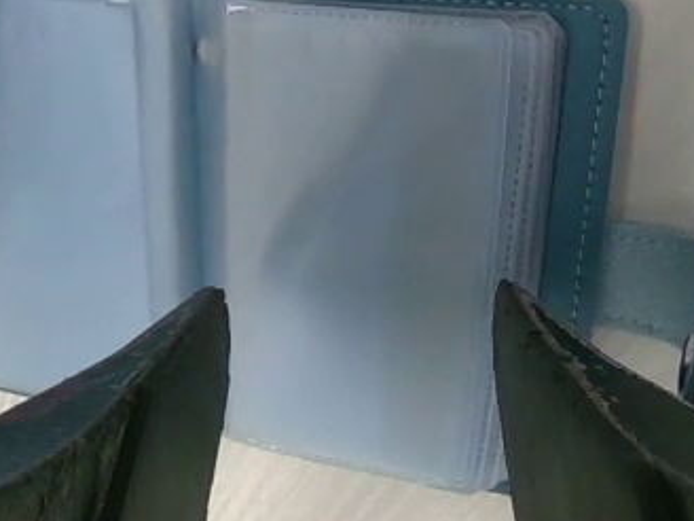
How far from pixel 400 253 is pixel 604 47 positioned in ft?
0.171

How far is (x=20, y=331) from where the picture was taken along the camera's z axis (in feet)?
0.624

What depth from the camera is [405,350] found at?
16.4cm

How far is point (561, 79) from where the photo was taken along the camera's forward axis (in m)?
0.139

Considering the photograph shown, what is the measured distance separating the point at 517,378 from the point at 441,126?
0.152ft

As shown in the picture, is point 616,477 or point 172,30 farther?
point 172,30

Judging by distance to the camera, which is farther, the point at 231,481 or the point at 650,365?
the point at 231,481

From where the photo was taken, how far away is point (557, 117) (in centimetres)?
14.1

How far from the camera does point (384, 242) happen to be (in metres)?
0.157

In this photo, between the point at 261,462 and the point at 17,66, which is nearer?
the point at 17,66

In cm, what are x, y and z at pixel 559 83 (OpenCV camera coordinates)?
(3.7, -3.0, 13.9)

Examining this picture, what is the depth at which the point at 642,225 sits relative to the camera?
147mm

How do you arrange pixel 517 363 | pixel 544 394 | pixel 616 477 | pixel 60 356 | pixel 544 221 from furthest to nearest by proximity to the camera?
pixel 60 356
pixel 544 221
pixel 517 363
pixel 544 394
pixel 616 477

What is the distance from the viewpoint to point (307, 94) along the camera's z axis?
5.95 inches

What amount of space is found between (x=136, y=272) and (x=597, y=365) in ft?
0.342

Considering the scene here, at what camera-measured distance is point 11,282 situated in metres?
0.186

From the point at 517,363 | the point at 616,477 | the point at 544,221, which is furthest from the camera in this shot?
the point at 544,221

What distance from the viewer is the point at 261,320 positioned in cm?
17.2

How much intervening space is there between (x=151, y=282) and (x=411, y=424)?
0.201ft

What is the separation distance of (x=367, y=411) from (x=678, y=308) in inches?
2.53

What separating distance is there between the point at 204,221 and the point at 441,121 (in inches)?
2.13

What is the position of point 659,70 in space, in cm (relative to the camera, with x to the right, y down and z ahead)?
(5.3, -3.2, 13.6)

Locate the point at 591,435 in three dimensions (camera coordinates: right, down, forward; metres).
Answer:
(0.025, 0.018, 0.086)
